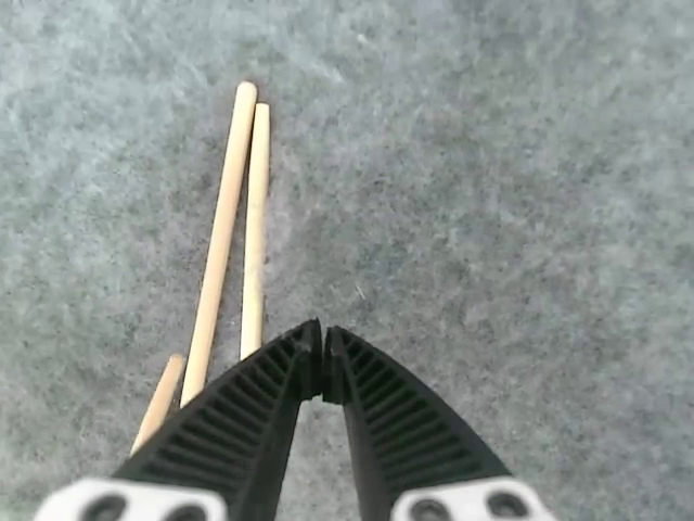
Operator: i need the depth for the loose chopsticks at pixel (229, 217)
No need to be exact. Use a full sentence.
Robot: The loose chopsticks at pixel (229, 217) is at a depth of 14cm.
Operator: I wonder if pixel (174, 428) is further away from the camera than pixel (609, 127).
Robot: No
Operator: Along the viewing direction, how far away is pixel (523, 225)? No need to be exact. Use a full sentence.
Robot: Measured from the camera, pixel (523, 225) is 12cm away.
